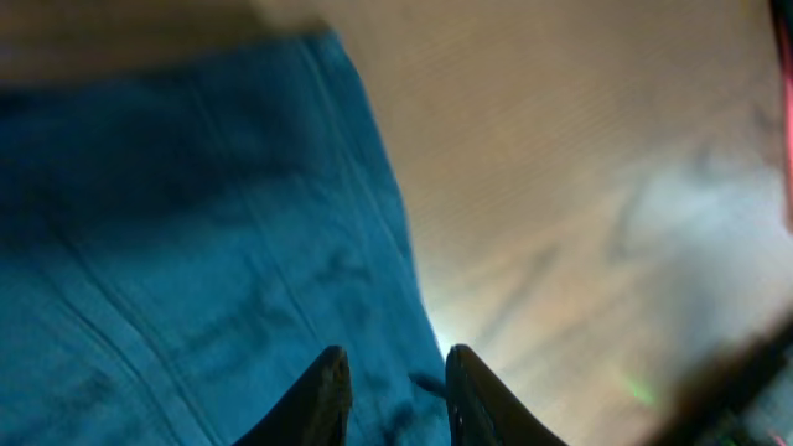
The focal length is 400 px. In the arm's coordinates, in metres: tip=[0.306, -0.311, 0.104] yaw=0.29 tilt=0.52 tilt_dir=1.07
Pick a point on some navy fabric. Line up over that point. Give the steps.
Navy fabric: pixel (205, 247)
Where the gripper would land: (311, 271)
Error right in the picture ≈ -0.047 m
Error up in the picture ≈ 0.015 m
Picture right, in the arm's axes = (cos(yaw), sin(yaw)) = (cos(0.29), sin(0.29)) = (0.958, 0.286)
Picture up, in the arm's axes = (-sin(yaw), cos(yaw)) = (-0.286, 0.958)
Move = error right · picture right + error up · picture up = -0.047 · (0.958, 0.286) + 0.015 · (-0.286, 0.958) = (-0.049, 0.001) m
New position = tip + move = (0.306, -0.311) + (-0.049, 0.001) = (0.257, -0.310) m
Length of the move = √((-0.049)² + 0.001²) = 0.049 m
Lined up before moving (within 0.02 m)? 0.049 ≥ 0.02, so no
